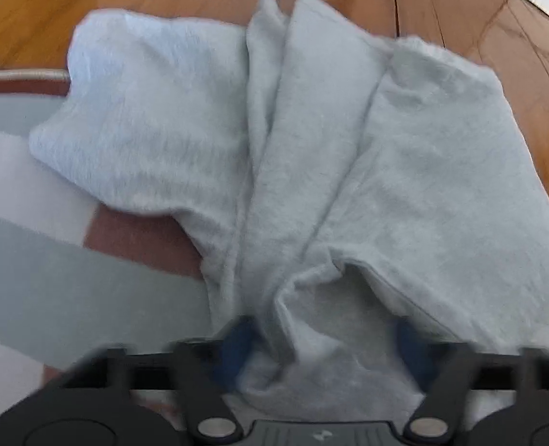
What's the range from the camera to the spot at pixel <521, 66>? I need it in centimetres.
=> Around 48.8 cm.
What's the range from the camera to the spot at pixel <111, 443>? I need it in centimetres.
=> Around 5.6 cm.
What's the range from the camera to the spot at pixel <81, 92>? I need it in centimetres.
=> Around 23.1 cm.
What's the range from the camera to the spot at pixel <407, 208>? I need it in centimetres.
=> Around 20.2 cm.
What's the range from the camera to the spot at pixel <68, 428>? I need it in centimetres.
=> Around 5.8 cm.
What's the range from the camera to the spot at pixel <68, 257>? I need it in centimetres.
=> Around 19.5 cm.
